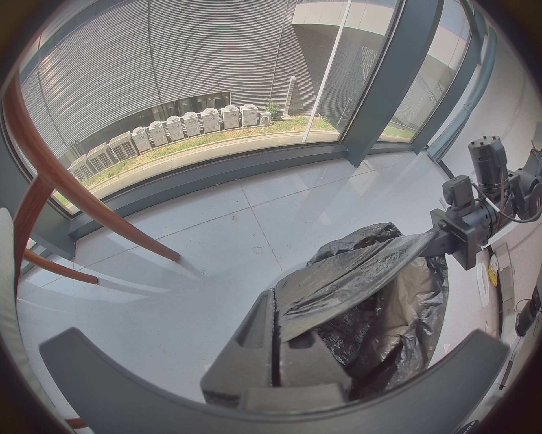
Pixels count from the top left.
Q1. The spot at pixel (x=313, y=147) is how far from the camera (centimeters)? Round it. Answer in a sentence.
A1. The distance between the lens and the spot at pixel (x=313, y=147) is 69 cm.

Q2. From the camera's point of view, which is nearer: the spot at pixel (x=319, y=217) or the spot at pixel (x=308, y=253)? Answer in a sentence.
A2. The spot at pixel (x=319, y=217) and the spot at pixel (x=308, y=253) differ in depth, and the closer of them is the spot at pixel (x=308, y=253).

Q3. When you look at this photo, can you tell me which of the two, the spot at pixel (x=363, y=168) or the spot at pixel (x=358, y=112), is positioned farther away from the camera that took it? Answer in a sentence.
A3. Checking the spot at pixel (x=363, y=168) against the spot at pixel (x=358, y=112), the farther from the camera turns out to be the spot at pixel (x=363, y=168).

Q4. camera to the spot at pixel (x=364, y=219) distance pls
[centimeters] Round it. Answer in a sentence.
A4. The depth at the spot at pixel (x=364, y=219) is 57 cm.

